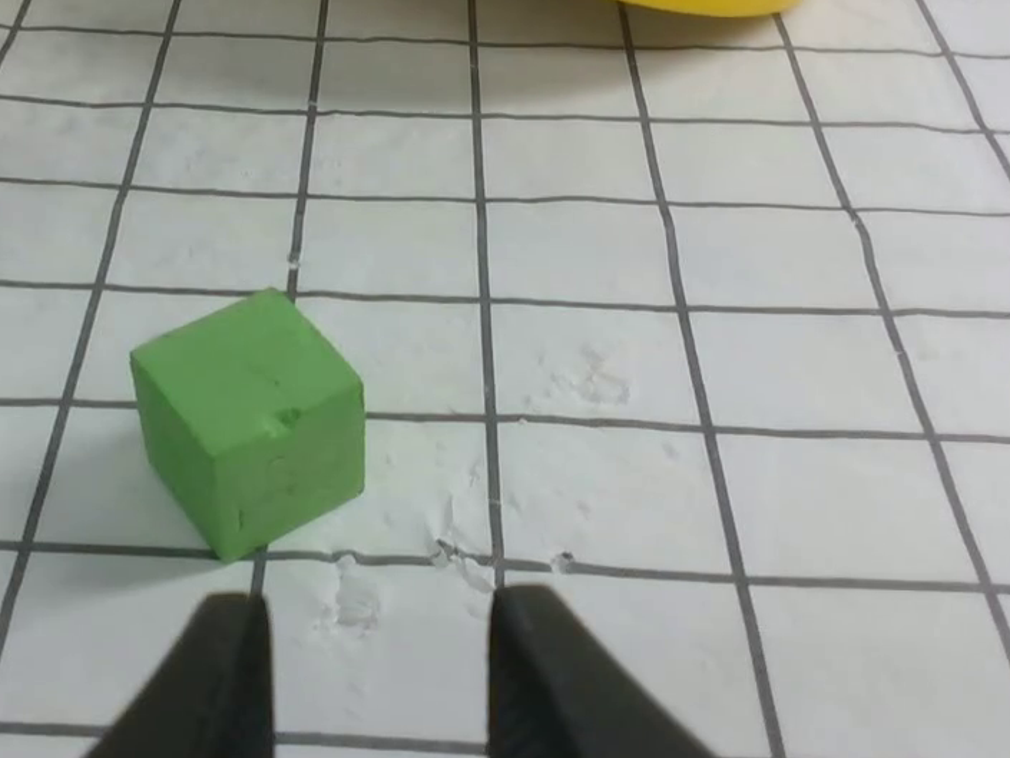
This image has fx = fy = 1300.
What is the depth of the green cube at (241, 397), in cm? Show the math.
Physical size ~ 4.7 cm
Opposite edges: (197, 318), (311, 521)
Size in the image = sqrt((311 - 197)**2 + (521 - 318)**2) = 233 px
Depth = focal length * physical size / size in the image = 1300 * 4.7 / 233 = 26.2 cm
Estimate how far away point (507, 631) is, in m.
0.105
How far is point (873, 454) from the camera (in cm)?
27.8
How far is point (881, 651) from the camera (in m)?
0.243
